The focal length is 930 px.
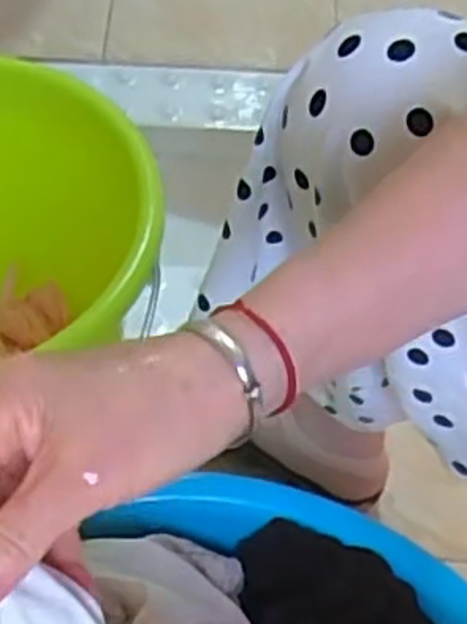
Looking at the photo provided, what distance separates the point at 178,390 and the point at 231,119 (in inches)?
34.66

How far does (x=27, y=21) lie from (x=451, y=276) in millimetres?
1098

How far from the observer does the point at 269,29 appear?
1.270 meters

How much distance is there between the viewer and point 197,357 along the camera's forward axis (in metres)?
0.311

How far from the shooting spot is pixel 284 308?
32.7 cm

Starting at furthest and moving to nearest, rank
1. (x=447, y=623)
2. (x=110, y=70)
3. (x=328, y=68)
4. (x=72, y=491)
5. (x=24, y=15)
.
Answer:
(x=24, y=15), (x=110, y=70), (x=447, y=623), (x=328, y=68), (x=72, y=491)

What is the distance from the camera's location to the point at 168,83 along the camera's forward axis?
1.171m

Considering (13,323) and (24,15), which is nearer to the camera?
(13,323)

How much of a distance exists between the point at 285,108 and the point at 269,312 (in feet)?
0.621

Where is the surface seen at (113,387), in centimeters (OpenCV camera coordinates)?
(-3.9, 2.4, 29.7)

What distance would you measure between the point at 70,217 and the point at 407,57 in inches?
16.74

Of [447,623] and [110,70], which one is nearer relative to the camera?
[447,623]

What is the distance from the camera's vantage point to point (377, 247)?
34.0 centimetres

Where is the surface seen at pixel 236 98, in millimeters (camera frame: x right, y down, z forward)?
(3, -261, 1154)

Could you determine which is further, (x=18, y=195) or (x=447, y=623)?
(x=18, y=195)

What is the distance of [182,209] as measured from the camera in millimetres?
1206

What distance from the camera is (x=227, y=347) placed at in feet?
1.036

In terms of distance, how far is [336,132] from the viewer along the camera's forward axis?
44.0cm

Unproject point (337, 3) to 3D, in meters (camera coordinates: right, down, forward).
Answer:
(0.147, -0.438, 1.356)

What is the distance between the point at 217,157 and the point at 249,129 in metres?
0.053

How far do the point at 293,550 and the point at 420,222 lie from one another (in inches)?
13.80

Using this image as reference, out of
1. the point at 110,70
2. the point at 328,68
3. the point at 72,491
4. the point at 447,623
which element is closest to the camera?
the point at 72,491

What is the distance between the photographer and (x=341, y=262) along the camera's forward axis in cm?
33.8
